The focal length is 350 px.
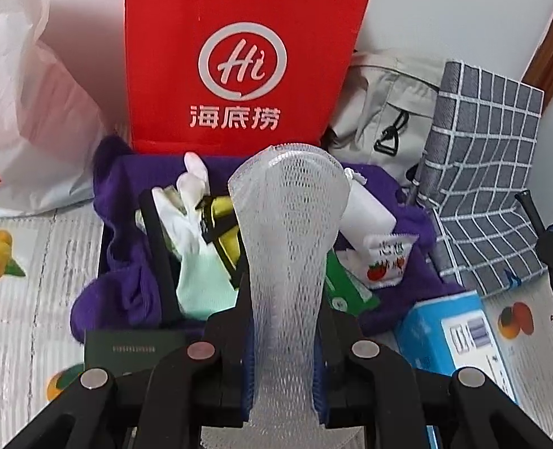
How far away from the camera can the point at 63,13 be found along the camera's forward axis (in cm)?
30.1

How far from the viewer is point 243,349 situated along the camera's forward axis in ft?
0.270

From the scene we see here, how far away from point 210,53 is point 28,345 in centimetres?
32.0

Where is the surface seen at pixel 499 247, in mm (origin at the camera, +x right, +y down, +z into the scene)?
(320, 40, 428)

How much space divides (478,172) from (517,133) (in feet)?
0.369

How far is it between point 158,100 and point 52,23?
0.194 m

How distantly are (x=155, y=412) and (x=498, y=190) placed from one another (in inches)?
21.84

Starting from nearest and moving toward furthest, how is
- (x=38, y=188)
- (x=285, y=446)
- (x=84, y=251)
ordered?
(x=285, y=446) → (x=38, y=188) → (x=84, y=251)

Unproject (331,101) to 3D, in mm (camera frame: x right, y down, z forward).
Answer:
(61, -135, 364)

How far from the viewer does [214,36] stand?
27.7cm

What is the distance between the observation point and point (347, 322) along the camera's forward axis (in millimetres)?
94

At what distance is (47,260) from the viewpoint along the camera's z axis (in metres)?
0.298

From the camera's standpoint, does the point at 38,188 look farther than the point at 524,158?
No

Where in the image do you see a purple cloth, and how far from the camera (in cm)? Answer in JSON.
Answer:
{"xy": [127, 272], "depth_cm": 29.6}

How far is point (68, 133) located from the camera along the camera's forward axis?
281 mm

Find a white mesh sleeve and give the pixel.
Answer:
(286,255)

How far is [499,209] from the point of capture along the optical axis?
488mm

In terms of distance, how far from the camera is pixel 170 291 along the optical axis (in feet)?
0.968

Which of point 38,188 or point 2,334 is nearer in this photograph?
point 2,334
